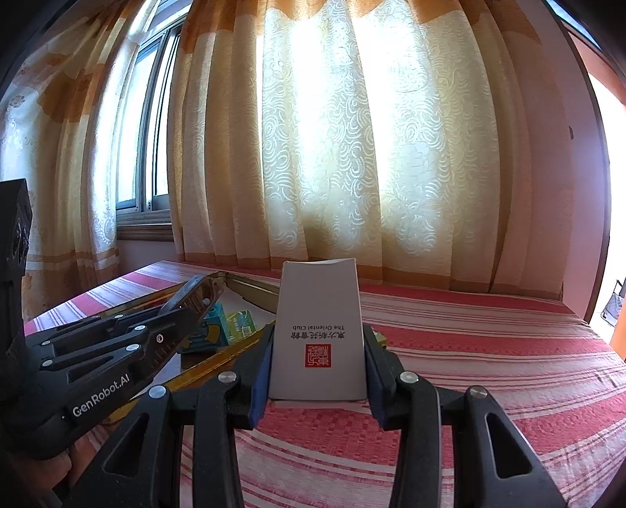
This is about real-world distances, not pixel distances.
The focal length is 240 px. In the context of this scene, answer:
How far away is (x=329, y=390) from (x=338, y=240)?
430mm

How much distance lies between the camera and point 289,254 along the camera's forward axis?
53.2cm

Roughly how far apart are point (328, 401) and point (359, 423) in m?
0.129

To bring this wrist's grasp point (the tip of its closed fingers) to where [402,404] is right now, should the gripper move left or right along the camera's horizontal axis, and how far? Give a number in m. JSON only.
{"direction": "right", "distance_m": 0.028}

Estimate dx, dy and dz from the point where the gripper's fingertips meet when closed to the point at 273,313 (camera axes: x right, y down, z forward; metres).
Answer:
(-0.066, 0.031, 0.230)

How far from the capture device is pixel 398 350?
11.11 inches

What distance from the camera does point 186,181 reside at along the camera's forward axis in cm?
53.8

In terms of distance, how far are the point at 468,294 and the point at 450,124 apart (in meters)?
0.369

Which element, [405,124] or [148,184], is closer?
[405,124]

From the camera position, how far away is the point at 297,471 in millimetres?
130

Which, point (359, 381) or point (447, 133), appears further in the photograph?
point (447, 133)

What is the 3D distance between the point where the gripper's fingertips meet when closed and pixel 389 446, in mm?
125

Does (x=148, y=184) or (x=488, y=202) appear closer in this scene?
(x=488, y=202)

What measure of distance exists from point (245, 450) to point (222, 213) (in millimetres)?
514

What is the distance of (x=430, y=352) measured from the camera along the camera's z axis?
0.896 feet

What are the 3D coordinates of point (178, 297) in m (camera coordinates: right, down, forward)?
(-0.101, 0.021, 0.155)

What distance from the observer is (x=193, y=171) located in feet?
1.679

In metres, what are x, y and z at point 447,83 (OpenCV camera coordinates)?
(0.290, -0.409, 0.348)

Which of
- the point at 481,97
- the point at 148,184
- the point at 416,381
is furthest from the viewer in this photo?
the point at 148,184

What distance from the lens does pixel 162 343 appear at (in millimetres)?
113

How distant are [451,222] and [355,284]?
40.3cm

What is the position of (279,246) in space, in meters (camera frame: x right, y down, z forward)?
(-0.080, -0.050, 0.530)

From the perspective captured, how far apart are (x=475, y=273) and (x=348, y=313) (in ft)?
1.535

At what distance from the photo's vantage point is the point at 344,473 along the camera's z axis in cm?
12.8

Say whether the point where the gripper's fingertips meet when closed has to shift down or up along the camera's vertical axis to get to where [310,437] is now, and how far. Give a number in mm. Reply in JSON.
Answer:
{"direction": "down", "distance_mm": 103}

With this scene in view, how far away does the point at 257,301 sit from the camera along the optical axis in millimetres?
376

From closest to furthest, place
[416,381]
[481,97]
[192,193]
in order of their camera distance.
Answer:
[416,381] < [481,97] < [192,193]
